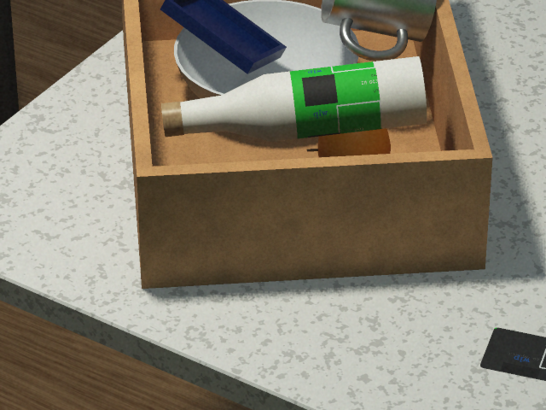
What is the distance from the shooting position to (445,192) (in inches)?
80.21

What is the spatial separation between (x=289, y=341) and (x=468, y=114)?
0.831 ft

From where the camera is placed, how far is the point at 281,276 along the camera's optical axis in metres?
2.08

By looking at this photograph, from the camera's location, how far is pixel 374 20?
7.226 feet

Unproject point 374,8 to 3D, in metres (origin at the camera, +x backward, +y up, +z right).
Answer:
(-2.195, 0.180, 0.093)

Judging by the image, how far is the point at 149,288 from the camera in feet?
6.79

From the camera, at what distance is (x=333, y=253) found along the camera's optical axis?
2.07 meters

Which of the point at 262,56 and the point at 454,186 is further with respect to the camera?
the point at 262,56

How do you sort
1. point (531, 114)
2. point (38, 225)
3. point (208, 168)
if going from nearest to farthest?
point (208, 168)
point (38, 225)
point (531, 114)

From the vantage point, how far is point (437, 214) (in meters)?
2.05

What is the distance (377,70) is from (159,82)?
29.7 centimetres

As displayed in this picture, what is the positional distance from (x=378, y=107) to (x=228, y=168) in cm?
16.5

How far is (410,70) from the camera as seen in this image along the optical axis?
2.10m

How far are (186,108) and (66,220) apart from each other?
153 mm

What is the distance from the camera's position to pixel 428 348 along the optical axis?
200.6 centimetres

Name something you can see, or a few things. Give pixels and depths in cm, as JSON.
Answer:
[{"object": "mug", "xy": [380, 20], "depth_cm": 220.3}]

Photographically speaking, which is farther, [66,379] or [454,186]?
[66,379]

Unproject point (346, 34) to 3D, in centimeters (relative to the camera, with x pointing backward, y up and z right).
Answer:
(-219.2, 15.6, 6.8)
